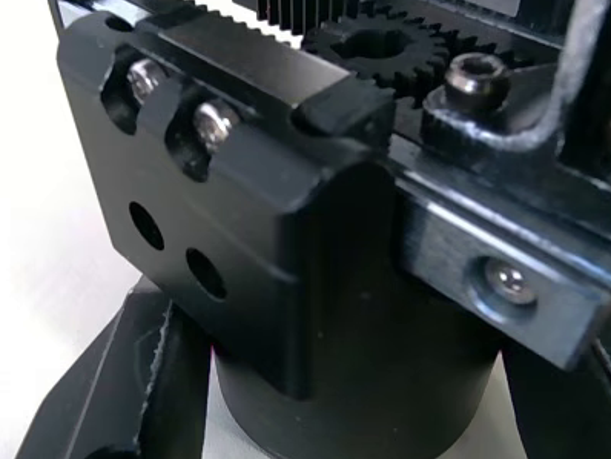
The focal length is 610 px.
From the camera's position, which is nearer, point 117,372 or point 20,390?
point 117,372

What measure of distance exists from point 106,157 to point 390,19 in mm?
35

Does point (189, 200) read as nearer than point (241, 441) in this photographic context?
Yes

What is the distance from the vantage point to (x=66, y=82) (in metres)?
0.062

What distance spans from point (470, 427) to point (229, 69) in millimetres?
71

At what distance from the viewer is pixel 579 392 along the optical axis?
0.220ft

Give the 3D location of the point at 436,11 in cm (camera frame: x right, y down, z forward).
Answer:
(1.5, -2.5, 7.0)

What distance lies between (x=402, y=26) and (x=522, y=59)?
14mm

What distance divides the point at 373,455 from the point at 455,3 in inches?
2.29

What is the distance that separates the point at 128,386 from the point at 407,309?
3.0cm

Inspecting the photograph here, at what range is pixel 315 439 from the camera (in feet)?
0.259

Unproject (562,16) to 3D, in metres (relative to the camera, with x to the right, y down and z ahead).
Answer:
(0.028, -0.023, 0.065)

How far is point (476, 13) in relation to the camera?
0.071 metres

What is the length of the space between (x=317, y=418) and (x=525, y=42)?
0.050 m

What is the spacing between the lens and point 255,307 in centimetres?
5.6

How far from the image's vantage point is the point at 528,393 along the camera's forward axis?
0.079 metres

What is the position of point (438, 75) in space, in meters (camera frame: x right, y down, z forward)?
(0.014, -0.016, 0.062)

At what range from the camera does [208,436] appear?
9.5 cm

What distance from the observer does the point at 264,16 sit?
0.085 m

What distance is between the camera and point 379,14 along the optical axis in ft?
0.232
